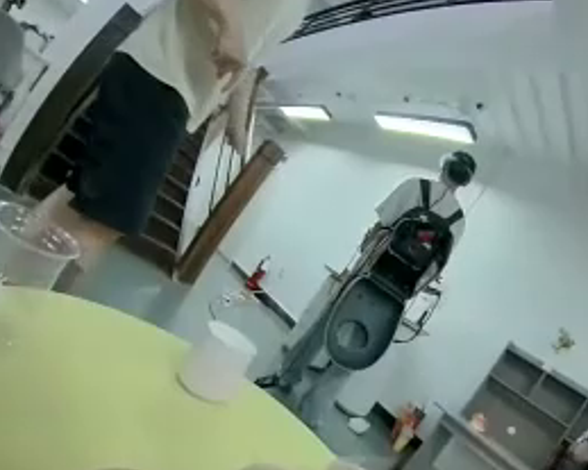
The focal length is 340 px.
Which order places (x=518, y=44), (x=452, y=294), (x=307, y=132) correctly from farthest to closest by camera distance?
(x=307, y=132) → (x=452, y=294) → (x=518, y=44)

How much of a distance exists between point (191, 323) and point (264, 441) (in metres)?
1.746

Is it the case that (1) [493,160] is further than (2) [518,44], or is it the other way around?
(1) [493,160]

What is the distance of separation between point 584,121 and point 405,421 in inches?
95.86

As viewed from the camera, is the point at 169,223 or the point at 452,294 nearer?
the point at 452,294

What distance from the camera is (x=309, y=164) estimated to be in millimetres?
4906

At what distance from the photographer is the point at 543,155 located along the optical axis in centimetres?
240.6

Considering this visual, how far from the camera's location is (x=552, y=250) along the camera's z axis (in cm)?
198.2

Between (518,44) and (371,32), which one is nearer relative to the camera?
(518,44)

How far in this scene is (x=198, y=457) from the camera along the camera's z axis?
1.112 ft

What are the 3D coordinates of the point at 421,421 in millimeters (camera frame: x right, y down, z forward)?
(800, 1235, 1947)

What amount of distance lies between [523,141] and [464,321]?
64.43 inches

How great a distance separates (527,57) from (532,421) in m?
2.217

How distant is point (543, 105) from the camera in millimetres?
2041

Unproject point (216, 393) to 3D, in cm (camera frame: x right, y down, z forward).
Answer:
(-11.9, 21.7, 46.9)

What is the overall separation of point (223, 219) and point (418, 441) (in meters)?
2.149

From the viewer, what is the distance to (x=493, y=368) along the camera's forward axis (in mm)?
1795

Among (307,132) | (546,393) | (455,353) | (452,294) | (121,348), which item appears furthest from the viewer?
(307,132)

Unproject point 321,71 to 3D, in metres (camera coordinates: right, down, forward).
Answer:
(0.217, -1.739, 3.712)

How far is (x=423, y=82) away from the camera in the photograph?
290.0 centimetres

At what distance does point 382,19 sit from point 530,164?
1.810 m

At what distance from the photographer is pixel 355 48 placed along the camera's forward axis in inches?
115.06

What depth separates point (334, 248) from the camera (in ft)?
11.803
